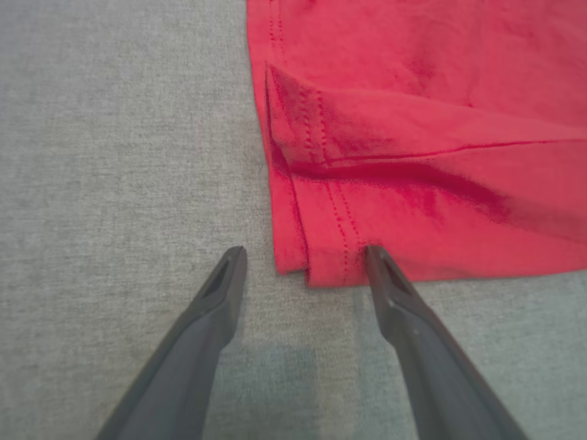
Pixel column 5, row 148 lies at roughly 0.116 m from the camera.
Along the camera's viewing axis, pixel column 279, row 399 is 0.096 m out.
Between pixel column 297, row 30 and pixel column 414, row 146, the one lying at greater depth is pixel column 297, row 30.
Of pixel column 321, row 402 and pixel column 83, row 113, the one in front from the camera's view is pixel column 321, row 402.
